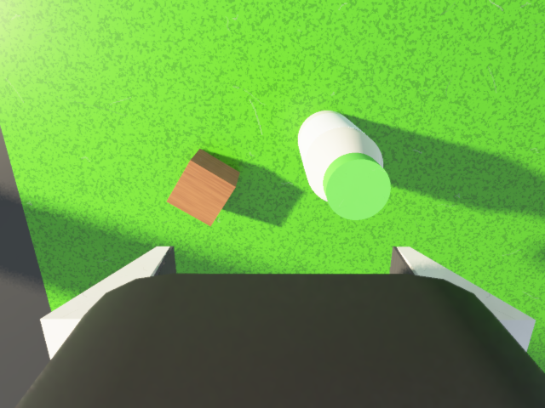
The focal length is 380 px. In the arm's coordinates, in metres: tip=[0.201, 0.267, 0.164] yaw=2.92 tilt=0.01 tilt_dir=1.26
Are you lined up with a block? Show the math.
Block: at (203, 187)
Going straight down, the gripper lands at: (278, 161)
Error right in the picture ≈ -0.052 m
Error up in the picture ≈ -0.010 m
Picture right, in the arm's axes = (cos(yaw), sin(yaw)) = (cos(2.92), sin(2.92)) = (-0.976, 0.220)
Picture up, in the arm's axes = (-sin(yaw), cos(yaw)) = (-0.220, -0.976)
Move = error right * picture right + error up * picture up = -0.052 * (-0.976, 0.220) + (-0.010) * (-0.220, -0.976) = (0.053, -0.002) m
New position = tip + move = (0.201, 0.267) + (0.053, -0.002) = (0.254, 0.265) m
Distance to move = sqrt(0.053^2 + (-0.002)^2) = 0.053 m
Lined up (within 0.02 m)? 0.053 >= 0.02, so no
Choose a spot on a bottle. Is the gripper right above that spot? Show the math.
Bottle: at (343, 166)
Going straight down, the gripper lands at: (278, 161)
Error right in the picture ≈ 0.028 m
Error up in the picture ≈ 0.029 m
Picture right, in the arm's axes = (cos(yaw), sin(yaw)) = (cos(2.92), sin(2.92)) = (-0.976, 0.220)
Picture up, in the arm's axes = (-sin(yaw), cos(yaw)) = (-0.220, -0.976)
Move = error right * picture right + error up * picture up = 0.028 * (-0.976, 0.220) + 0.029 * (-0.220, -0.976) = (-0.034, -0.022) m
New position = tip + move = (0.201, 0.267) + (-0.034, -0.022) = (0.167, 0.245) m
Distance to move = sqrt((-0.034)^2 + (-0.022)^2) = 0.040 m
Lined up (within 0.02 m)? 0.040 >= 0.02, so no
